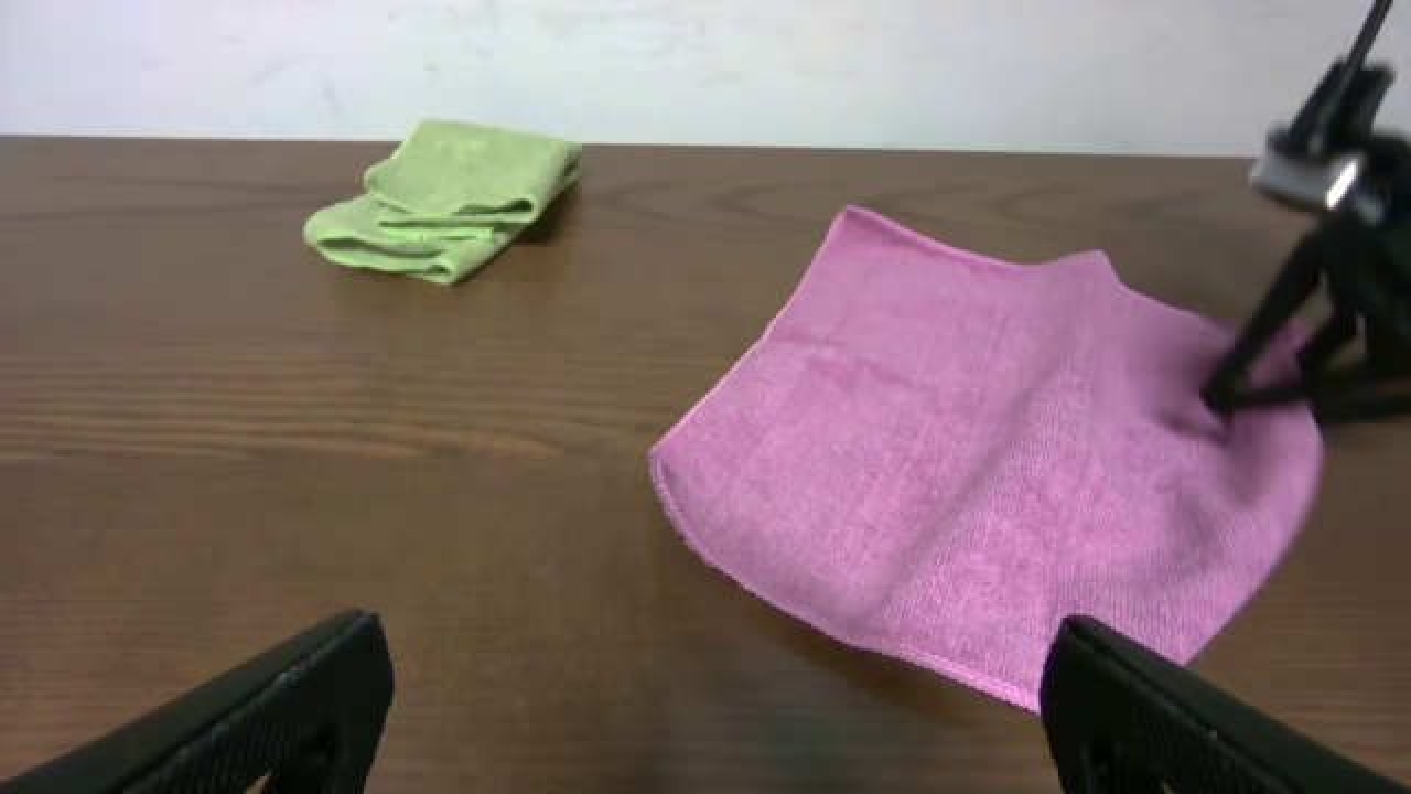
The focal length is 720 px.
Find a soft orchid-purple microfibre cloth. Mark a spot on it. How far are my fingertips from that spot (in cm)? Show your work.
Where the fingertips would meet: at (704, 651), depth ≈ 9.5 cm
Soft orchid-purple microfibre cloth: at (957, 473), depth ≈ 32.7 cm
Ahead = object depth - fingertip depth = 32.7 - 9.5 = 23.2 cm
Right of the fingertips ≈ 11.4 cm
Down from the fingertips ≈ 0.1 cm
Distance = √(ahead² + right² + down²) = √(23.2² + 11.4² + 0.1²) = 25.8 cm
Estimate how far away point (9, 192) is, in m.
0.481
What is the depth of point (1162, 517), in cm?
31.2
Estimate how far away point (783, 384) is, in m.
0.369
